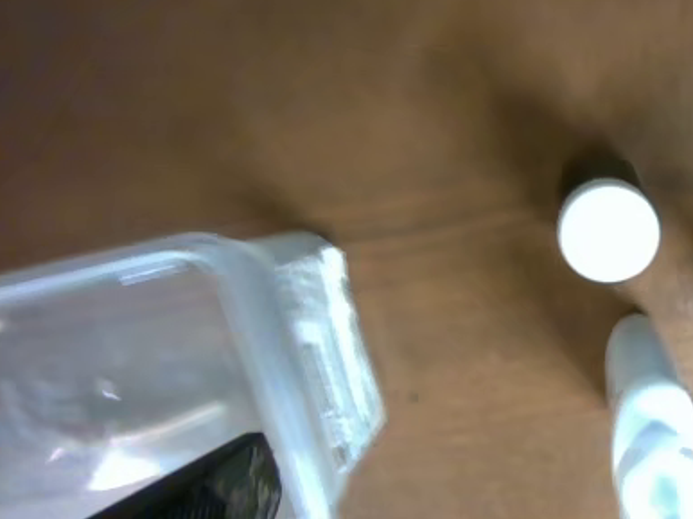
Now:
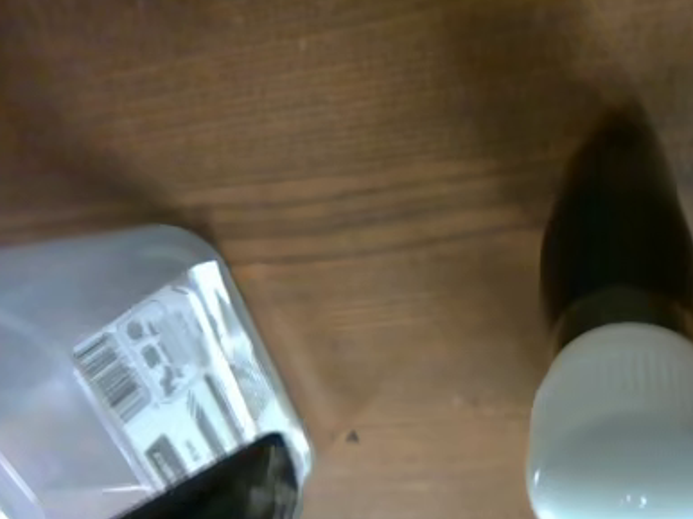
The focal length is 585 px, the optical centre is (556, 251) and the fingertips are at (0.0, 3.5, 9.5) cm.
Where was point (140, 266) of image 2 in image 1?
[294, 247]
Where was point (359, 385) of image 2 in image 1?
[423, 351]
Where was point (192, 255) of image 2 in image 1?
[324, 245]
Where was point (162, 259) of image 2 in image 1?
[307, 244]
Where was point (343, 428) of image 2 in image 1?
[408, 390]
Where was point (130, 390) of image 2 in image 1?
[296, 306]
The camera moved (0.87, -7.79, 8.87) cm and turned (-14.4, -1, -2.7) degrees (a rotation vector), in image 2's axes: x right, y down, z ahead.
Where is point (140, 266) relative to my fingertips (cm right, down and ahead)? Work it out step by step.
Same point in image 1: (294, 247)
Lens distortion: small
Corrected for the turn = (294, 247) rotated by (14.4, 1, 2.7) degrees = (301, 84)
Disparity in y = 84 - 266 = -182 px
Pixels from centre = 84 - 251 = -167 px
Depth = (focal length * move down - pixels from centre * move ahead) / disparity = (585 * (-7.79) - (-167) * 8.87) / (-182) = (-4557.15 - (-1481.29)) / (-182) = -3075.86 / (-182) = 16.9 cm
Right of the camera: about -12.2 cm
Down from the camera: about 0.5 cm
From the fingertips = (right, down, depth) - fingertips = (-12.2, 0.5, 16.9) - (0.0, 3.5, 9.5) = (-12.2, -3.0, 7.4) cm
If I closed now, would that point be between the fingertips? no
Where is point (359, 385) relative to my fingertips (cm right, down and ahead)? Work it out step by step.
Same point in image 1: (423, 351)
Lens distortion: small
Corrected for the turn = (423, 351) rotated by (14.4, 1, 2.7) degrees = (434, 197)
Disparity in y = 197 - 385 = -188 px
Pixels from centre = 197 - 251 = -54 px
Depth = (focal length * move down - pixels from centre * move ahead) / disparity = (585 * (-7.79) - (-54) * 8.87) / (-188) = (-4557.15 - (-478.98)) / (-188) = -4078.17 / (-188) = 21.7 cm
Right of the camera = (x - centre x) * depth / focal length = (359 - 556) * 21.7 / 585 = -7.3 cm
Down from the camera = (y - centre y) * depth / focal length = (385 - 251) * 21.7 / 585 = 5.0 cm
From the fingertips = (right, down, depth) - fingertips = (-7.3, 5.0, 21.7) - (0.0, 3.5, 9.5) = (-7.3, 1.5, 12.2) cm
If I closed now, would that point be between the fingertips? no
